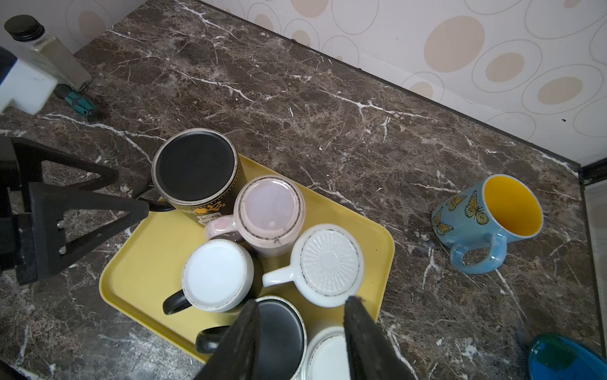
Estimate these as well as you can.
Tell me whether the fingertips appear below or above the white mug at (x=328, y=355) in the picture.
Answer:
In the picture, the fingertips are above the white mug at (x=328, y=355).
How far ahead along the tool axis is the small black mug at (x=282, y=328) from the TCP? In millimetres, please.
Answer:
Still 74 mm.
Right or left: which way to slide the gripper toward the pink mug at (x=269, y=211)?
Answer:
It's left for the pink mug at (x=269, y=211).
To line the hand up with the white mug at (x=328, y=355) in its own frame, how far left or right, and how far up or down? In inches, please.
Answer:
The in-plane displacement from the gripper axis to the white mug at (x=328, y=355) amounts to 1.1 in right and 6.5 in down.
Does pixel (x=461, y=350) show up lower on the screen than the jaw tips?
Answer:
Yes.
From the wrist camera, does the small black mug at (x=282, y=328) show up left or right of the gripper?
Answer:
Confirmed: left.
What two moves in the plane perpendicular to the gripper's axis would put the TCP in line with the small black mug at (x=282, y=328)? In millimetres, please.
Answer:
The gripper should go 20 mm left and 134 mm down.
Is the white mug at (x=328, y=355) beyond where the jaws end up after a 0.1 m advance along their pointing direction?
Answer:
no
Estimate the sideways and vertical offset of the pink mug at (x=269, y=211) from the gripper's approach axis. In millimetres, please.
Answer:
The alignment correction needed for the pink mug at (x=269, y=211) in gripper coordinates is 36 mm left and 45 mm down.
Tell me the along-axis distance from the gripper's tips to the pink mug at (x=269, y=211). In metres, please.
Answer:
Around 0.146 m forward.
